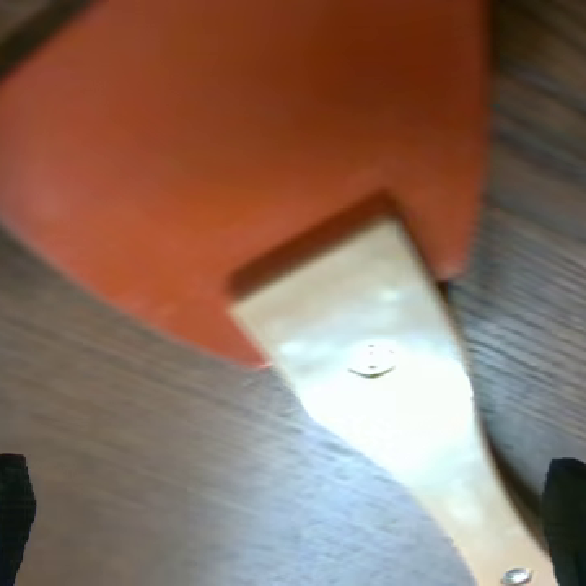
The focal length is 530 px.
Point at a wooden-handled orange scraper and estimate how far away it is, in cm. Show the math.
Location: (223, 148)
Opposite edges: (244, 363), (486, 41)
Apparent span = √((486 - 244)² + (363 - 41)²) = 403 px
Real span ≈ 7.2 cm
Depth = focal length · real span / apparent span = 530 · 7.2 / 403 = 9.5 cm
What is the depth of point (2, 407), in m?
0.14
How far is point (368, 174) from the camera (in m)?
0.09
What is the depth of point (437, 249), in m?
0.10
